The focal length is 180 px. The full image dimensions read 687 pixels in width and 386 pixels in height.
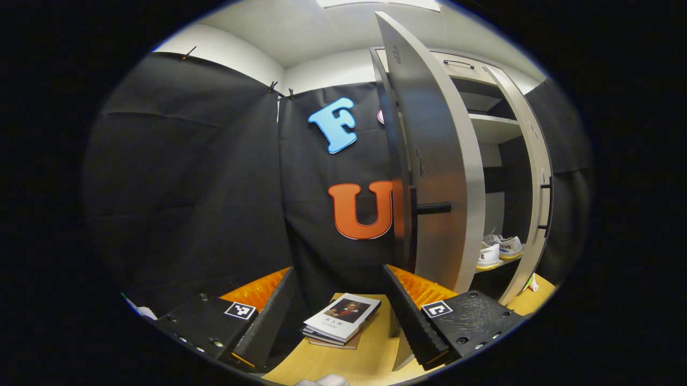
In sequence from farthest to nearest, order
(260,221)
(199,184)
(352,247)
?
(352,247) > (260,221) > (199,184)

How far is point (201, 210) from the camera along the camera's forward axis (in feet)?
1.53

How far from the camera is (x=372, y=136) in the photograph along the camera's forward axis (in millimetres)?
798

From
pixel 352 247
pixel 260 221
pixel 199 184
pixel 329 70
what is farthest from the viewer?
pixel 329 70

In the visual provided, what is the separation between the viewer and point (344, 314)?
0.46 metres

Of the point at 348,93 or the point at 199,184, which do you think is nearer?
the point at 199,184

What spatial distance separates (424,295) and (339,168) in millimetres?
779

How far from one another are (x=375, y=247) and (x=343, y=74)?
1332 mm

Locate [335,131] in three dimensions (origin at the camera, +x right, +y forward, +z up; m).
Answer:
(-0.034, 0.827, 0.371)

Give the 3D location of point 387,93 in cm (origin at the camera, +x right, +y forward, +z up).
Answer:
(9.9, 30.1, 25.0)

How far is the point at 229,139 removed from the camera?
22.57 inches

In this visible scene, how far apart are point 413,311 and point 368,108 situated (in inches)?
36.98

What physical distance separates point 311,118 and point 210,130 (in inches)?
20.87

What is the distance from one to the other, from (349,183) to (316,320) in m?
0.68

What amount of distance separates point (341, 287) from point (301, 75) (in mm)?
1827

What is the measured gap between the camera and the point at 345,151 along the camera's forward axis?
0.83 meters

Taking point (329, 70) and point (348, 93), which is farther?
point (329, 70)

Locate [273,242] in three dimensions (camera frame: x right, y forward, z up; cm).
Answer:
(-31.3, 71.6, -24.7)

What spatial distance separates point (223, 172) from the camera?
0.55 metres

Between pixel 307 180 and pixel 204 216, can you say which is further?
pixel 307 180

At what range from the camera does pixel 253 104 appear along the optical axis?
2.156 feet

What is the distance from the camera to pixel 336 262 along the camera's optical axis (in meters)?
0.80

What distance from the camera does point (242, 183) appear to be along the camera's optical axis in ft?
2.05
